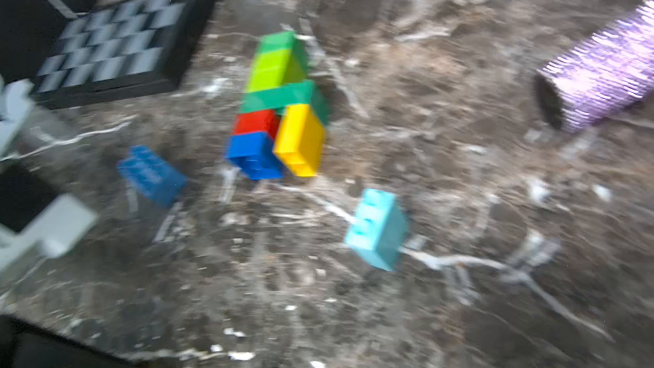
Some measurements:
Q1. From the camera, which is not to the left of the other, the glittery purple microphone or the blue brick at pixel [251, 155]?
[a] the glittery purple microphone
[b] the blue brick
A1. [a]

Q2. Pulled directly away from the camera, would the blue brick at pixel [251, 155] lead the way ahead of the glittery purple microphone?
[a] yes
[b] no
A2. [a]

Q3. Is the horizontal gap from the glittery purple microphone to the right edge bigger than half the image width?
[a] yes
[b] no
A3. [b]

